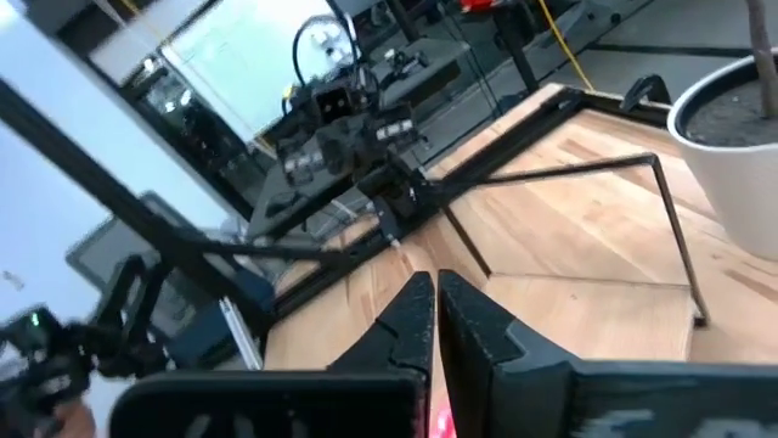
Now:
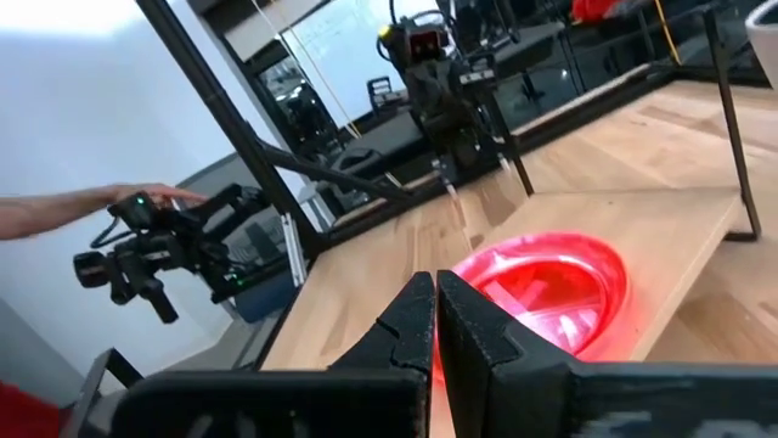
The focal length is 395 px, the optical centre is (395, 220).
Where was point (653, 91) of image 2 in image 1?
[567, 121]
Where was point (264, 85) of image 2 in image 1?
[149, 105]
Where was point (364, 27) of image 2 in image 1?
[252, 33]
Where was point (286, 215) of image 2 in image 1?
[225, 301]
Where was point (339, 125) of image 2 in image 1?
[245, 140]
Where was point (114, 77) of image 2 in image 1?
out of view
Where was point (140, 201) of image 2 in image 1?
[35, 321]
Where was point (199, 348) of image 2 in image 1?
hidden
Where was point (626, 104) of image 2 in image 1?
[545, 134]
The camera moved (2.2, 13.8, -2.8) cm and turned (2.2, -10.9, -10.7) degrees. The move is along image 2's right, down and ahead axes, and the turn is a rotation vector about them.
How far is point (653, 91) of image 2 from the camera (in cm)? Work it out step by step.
In image 1: (567, 121)
Lens distortion: small
Without the rotation = (567, 121) rotated by (-2.2, 10.9, 10.7) degrees = (680, 171)
Disparity in y = 171 − 91 = 80 px
Pixels from centre = 171 − 220 = -49 px
Depth = (focal length × move down − pixels from centre × move ahead) ÷ disparity = (395 × 13.8 − (-49) × (-2.8)) ÷ 80 = (5451 − 137.2) ÷ 80 = 5313.8 ÷ 80 = 66.4 cm
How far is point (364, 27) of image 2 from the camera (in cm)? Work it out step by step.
In image 1: (252, 33)
Lens distortion: small
Without the rotation = (252, 33) rotated by (-2.2, 10.9, 10.7) degrees = (367, 43)
Disparity in y = 43 − 27 = 16 px
Pixels from centre = 43 − 220 = -177 px
Depth = (focal length × move down − pixels from centre × move ahead) ÷ disparity = (395 × 13.8 − (-177) × (-2.8)) ÷ 16 = (5451 − 495.6) ÷ 16 = 4955.4 ÷ 16 = 309.7 cm
